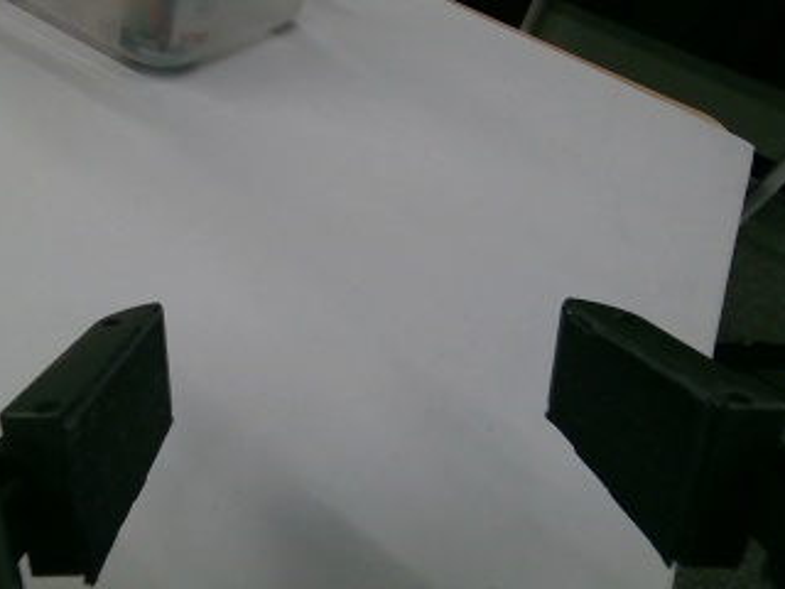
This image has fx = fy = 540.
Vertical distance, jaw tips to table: 5 cm
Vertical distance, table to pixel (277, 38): 0 cm
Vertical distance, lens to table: 13 cm
